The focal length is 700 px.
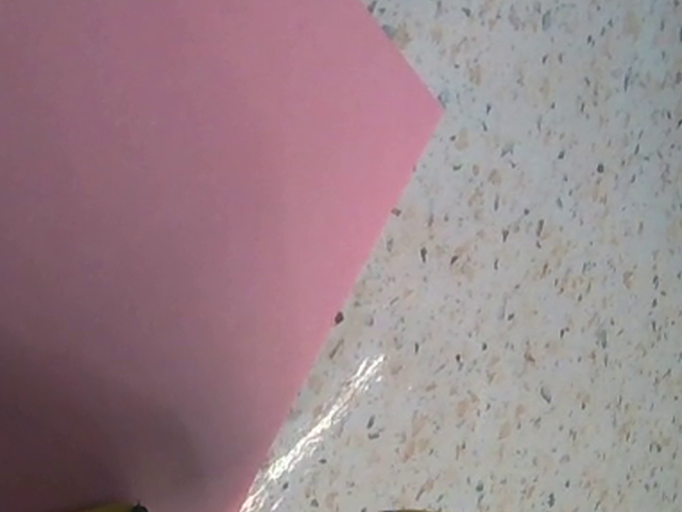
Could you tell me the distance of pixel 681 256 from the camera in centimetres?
20.7

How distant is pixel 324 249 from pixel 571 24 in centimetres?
7.8

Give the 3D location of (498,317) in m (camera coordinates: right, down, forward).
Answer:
(0.031, 0.013, 0.145)

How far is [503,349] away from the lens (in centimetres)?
14.9

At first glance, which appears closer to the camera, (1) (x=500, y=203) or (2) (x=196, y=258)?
(2) (x=196, y=258)

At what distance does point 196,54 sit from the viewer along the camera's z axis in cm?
8.7

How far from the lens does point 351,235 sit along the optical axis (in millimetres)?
112

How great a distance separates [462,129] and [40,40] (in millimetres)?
77

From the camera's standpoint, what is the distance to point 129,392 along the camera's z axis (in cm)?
8.6

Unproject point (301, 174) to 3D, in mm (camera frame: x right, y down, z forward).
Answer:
(-6, -12, 102)

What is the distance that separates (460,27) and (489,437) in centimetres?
8.2

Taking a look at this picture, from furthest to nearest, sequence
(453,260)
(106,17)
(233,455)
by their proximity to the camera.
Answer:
(453,260)
(233,455)
(106,17)

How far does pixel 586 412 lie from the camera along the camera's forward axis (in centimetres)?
18.0

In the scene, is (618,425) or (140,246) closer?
(140,246)

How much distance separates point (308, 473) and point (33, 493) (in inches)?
1.84

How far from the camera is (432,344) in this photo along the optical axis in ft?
0.429

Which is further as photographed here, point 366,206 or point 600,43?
point 600,43

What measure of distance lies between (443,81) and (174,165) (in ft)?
0.179

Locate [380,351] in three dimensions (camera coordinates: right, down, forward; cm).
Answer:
(0.6, 1.6, 12.1)

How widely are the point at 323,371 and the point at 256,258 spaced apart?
0.024 m

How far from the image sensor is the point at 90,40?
7.7cm

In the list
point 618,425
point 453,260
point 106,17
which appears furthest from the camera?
point 618,425

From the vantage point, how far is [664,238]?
19.7cm
